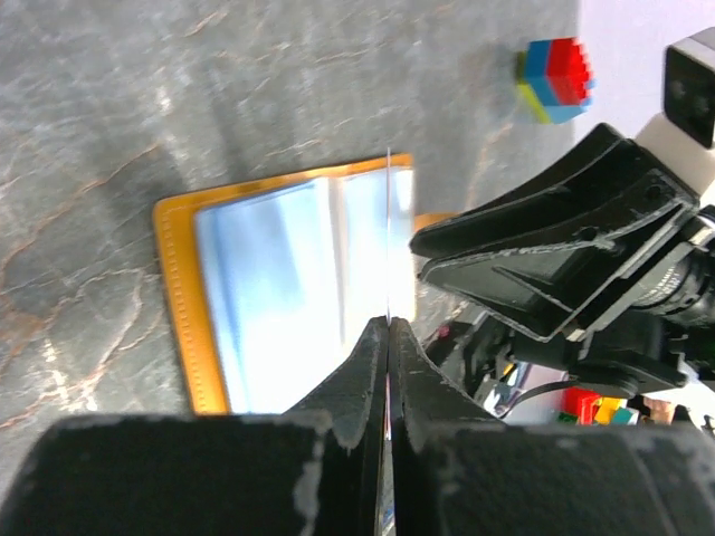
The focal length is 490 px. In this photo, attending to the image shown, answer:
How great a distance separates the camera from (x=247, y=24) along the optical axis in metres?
0.182

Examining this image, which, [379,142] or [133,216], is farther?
[379,142]

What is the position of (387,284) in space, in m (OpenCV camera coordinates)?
(0.017, 0.009, 0.266)

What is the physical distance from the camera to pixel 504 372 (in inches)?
18.17

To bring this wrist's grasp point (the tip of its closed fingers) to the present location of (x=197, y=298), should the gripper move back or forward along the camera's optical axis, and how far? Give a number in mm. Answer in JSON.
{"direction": "forward", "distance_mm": 29}

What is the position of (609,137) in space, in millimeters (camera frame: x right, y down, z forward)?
(129, -67, 238)

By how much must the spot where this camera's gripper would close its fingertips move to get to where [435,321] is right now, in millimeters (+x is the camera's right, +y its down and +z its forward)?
(47, 20, 200)

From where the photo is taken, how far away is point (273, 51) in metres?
0.194

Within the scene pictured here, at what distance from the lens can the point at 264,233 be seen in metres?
0.192

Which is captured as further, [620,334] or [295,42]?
[620,334]

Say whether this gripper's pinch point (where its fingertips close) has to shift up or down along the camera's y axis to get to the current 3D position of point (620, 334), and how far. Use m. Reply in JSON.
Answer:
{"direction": "down", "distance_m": 0.035}

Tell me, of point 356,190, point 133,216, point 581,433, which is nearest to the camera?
point 581,433

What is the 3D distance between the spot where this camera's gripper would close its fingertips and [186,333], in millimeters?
76

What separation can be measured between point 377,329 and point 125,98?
10.4 cm

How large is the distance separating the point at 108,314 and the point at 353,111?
14.5 cm

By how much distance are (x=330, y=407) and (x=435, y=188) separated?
256 mm

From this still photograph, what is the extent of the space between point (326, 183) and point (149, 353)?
0.331ft

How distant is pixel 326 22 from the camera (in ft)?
0.706

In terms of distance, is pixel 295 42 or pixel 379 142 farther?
pixel 379 142

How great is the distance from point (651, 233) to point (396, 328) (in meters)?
0.151

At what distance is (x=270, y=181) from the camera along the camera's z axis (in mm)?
200

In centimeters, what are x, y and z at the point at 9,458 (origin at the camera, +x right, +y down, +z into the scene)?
(-9.6, 5.3, 14.1)

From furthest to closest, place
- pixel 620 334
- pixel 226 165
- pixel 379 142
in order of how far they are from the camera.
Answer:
pixel 620 334 > pixel 379 142 > pixel 226 165

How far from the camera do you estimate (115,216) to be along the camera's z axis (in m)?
0.155

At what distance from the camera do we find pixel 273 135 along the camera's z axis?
0.201 m

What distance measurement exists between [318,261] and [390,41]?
0.418 feet

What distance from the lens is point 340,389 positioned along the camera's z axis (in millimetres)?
90
